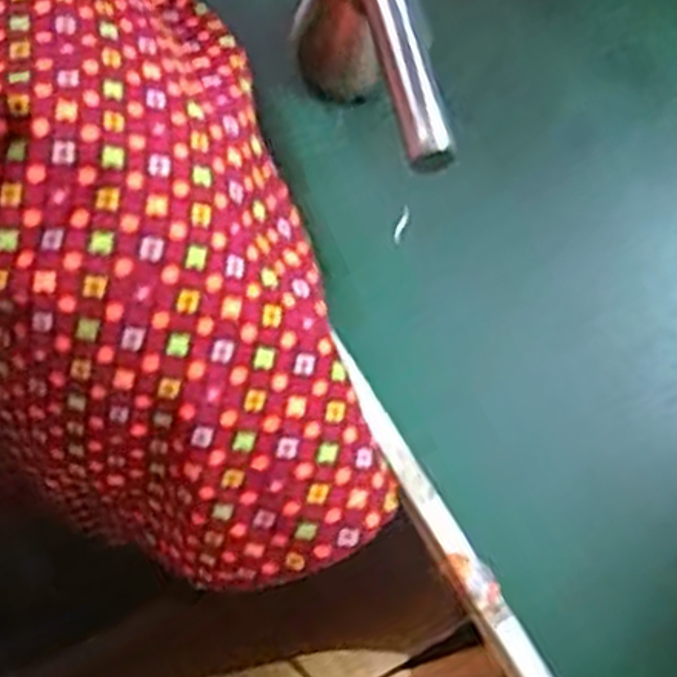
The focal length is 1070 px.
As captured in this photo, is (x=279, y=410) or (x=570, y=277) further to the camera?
(x=570, y=277)

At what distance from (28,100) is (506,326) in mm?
213

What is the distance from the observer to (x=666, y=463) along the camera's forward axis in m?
0.438

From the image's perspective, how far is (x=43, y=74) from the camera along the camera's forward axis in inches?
14.55

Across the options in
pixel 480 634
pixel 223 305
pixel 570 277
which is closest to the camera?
pixel 223 305

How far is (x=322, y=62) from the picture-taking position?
0.493m

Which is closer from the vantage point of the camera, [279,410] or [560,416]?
[279,410]

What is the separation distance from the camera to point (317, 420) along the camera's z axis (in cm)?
39.6

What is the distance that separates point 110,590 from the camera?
0.864 meters

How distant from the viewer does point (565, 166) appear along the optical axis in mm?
492

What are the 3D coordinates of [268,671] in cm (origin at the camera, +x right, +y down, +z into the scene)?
(-3.0, 14.5, 45.8)

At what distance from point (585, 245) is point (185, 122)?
184 mm

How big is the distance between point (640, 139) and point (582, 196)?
0.039 metres

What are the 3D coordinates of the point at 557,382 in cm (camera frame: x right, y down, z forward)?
(9.0, 1.9, 45.1)

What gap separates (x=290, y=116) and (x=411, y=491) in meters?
0.181

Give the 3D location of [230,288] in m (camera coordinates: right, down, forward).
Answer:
(-0.038, -0.017, 0.378)

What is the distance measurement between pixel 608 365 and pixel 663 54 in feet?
0.520

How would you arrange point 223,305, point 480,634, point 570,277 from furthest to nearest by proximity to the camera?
1. point 570,277
2. point 480,634
3. point 223,305

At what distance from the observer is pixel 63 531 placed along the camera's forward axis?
0.872m

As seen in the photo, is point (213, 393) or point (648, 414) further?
point (648, 414)

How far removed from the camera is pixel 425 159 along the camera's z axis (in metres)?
0.411

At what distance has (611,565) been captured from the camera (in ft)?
1.410

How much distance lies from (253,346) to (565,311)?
5.80 inches
